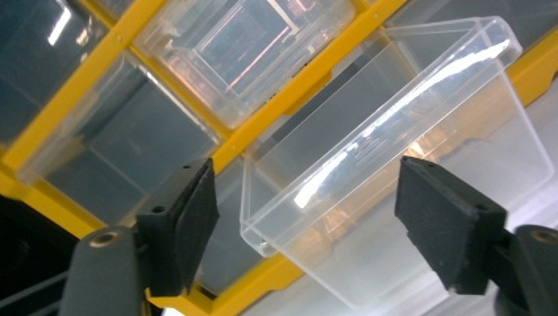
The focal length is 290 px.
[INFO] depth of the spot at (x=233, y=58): 190 mm
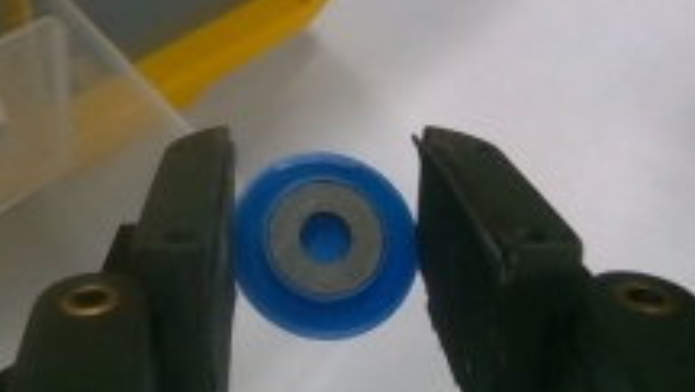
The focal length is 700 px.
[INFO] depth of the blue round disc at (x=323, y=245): 95 mm
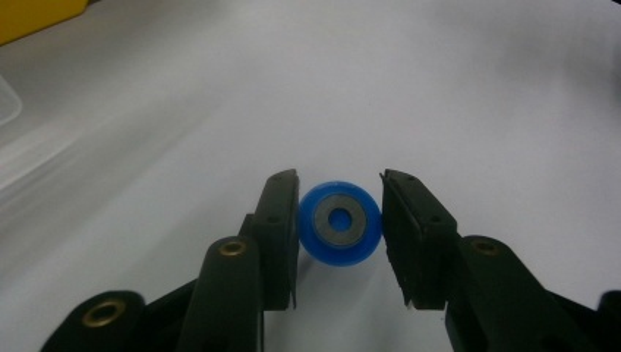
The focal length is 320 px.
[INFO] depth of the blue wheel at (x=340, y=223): 93 mm
